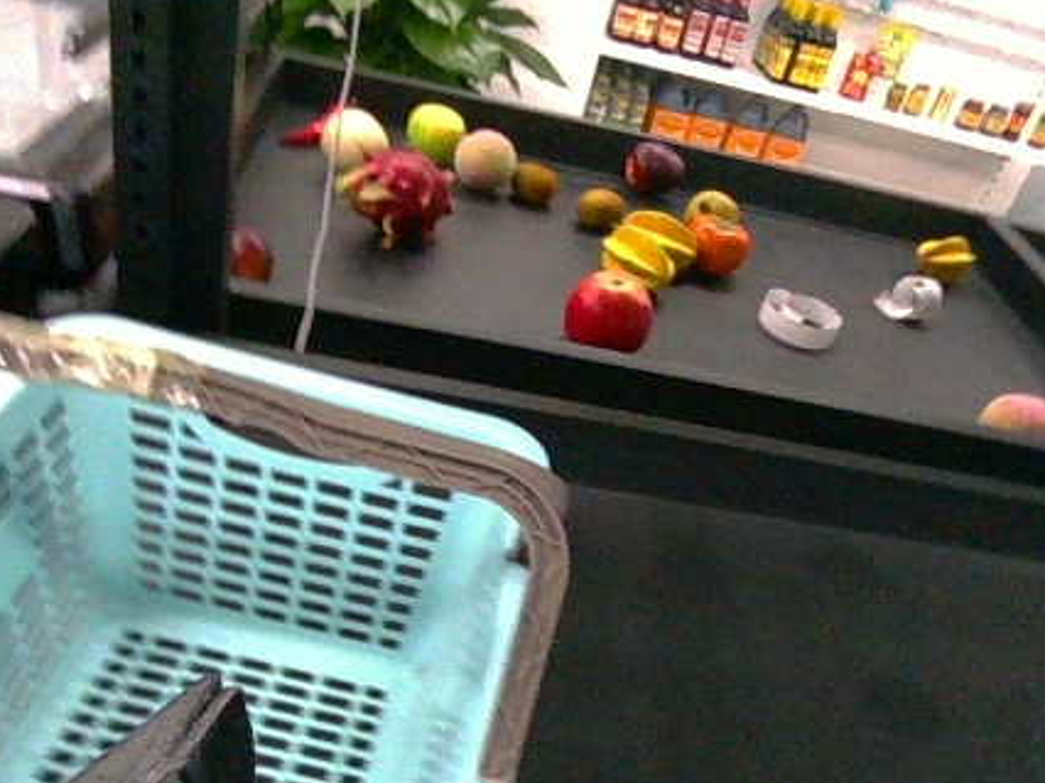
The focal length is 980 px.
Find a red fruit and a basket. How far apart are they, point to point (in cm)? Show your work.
Red fruit: pixel (607, 315), depth ~ 103.8 cm
Basket: pixel (138, 511), depth ~ 58.8 cm
Offset in the image plane ~ 37.8 cm
Depth offset = 103.8 - 58.8 = 45.0 cm
Total distance = sqrt(offset in the image plane**2 + depth offset**2) = sqrt(37.8**2 + 45.0**2) = 58.8 cm
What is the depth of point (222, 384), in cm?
32.1
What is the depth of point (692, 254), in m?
1.27
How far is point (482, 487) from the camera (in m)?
0.33
